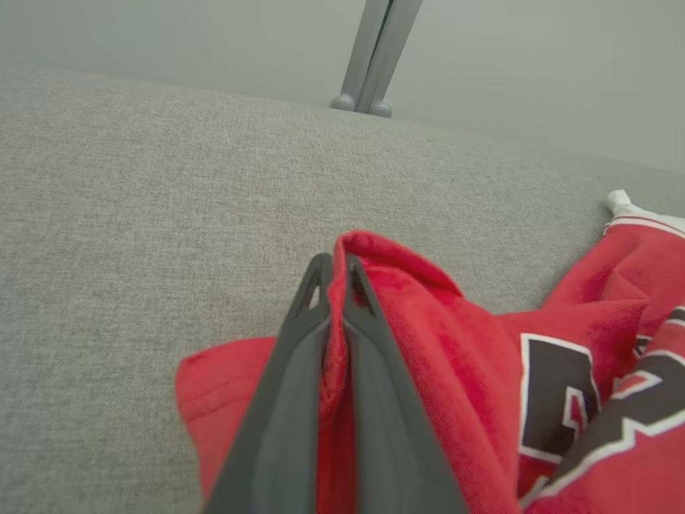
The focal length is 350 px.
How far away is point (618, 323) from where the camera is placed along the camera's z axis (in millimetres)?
156

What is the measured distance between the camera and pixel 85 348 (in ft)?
0.378

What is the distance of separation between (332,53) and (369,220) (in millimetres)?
423

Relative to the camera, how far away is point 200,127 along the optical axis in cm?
21.1

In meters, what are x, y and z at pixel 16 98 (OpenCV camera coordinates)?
(-0.194, -0.095, 0.187)

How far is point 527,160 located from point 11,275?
35.7 cm

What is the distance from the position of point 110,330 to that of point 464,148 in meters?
0.280

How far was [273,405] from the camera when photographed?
2.40 inches

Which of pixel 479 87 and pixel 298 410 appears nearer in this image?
pixel 298 410

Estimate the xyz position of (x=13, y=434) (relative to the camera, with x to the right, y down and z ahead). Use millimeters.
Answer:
(-99, 54, 96)

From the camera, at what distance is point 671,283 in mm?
188

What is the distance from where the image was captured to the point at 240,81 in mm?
516

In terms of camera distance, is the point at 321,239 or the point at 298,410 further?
the point at 321,239

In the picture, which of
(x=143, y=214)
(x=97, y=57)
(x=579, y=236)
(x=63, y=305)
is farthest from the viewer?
(x=97, y=57)

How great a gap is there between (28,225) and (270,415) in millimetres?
149

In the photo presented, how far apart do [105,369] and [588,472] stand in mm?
150

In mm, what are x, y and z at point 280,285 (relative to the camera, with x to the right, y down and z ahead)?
(-27, 13, 152)

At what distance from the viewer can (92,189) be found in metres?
0.156

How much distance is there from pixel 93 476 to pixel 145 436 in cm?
1.6

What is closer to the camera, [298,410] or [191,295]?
[298,410]

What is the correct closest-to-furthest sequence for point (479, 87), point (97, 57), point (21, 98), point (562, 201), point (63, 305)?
point (63, 305), point (21, 98), point (562, 201), point (97, 57), point (479, 87)

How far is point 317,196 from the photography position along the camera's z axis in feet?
0.640

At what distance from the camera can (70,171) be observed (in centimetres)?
16.0
